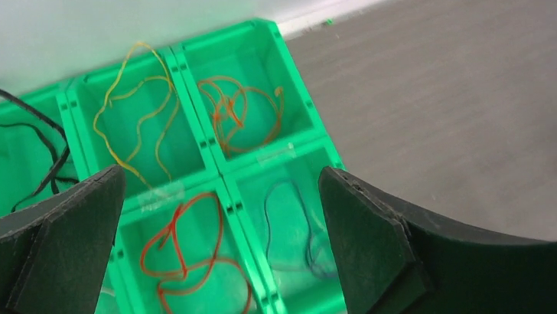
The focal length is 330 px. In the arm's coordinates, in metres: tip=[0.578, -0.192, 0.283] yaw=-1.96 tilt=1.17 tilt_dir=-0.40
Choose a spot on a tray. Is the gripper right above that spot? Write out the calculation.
Tray: at (203, 142)
Going straight down, the gripper lands at: (223, 204)
Error right in the image: about -0.020 m
Error up in the image: about 0.063 m
Image right, in the arm's axes = (cos(yaw), sin(yaw)) = (cos(-1.96), sin(-1.96)) = (-0.379, -0.925)
Image up, in the arm's axes = (-sin(yaw), cos(yaw)) = (0.925, -0.379)
Move = error right * image right + error up * image up = -0.020 * (-0.379, -0.925) + 0.063 * (0.925, -0.379) = (0.066, -0.005) m
Goal = tip + move = (0.578, -0.192) + (0.066, -0.005) = (0.644, -0.197) m
Distance to move = sqrt(0.066^2 + (-0.005)^2) = 0.066 m
Lined up (within 0.02 m)? 0.066 >= 0.02, so no
